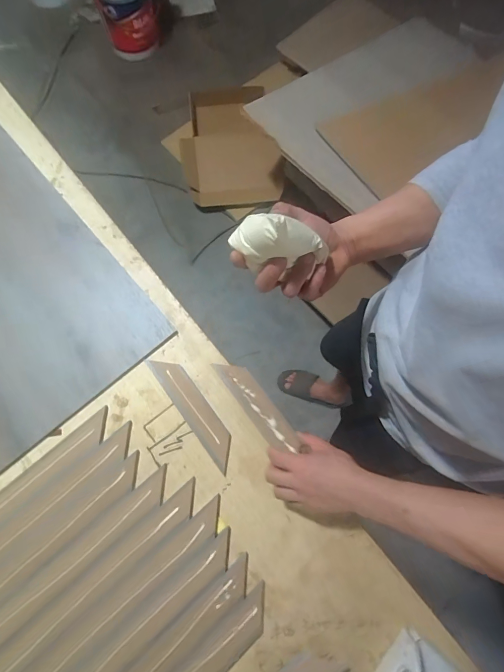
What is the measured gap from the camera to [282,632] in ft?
1.640

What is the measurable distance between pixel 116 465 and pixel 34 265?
389 millimetres

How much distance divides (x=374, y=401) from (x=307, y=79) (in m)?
1.269

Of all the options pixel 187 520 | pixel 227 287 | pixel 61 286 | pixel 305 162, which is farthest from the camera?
pixel 227 287

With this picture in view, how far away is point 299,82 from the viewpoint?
1.277 m

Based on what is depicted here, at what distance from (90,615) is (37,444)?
259mm

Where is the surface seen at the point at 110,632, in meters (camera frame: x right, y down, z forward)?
(-0.198, 0.415, 0.488)

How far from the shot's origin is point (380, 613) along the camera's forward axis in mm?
511

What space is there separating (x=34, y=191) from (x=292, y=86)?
1016 millimetres

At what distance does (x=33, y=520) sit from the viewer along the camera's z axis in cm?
52.2

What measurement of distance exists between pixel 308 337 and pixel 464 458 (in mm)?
1026

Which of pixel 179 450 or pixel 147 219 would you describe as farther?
pixel 147 219

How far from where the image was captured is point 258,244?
0.363 metres

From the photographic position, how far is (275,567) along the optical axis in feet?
1.719

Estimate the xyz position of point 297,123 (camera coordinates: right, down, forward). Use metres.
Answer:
(0.160, -0.746, 1.222)

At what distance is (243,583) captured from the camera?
0.514m

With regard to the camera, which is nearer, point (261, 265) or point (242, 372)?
point (261, 265)

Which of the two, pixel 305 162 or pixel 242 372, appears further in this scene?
pixel 305 162

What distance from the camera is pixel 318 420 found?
4.257 ft

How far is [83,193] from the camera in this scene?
692 millimetres

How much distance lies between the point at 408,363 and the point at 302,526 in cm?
33.1

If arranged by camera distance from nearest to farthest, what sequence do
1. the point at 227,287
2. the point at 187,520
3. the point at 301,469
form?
1. the point at 301,469
2. the point at 187,520
3. the point at 227,287

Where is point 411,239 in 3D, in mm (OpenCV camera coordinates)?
(197, -120, 430)
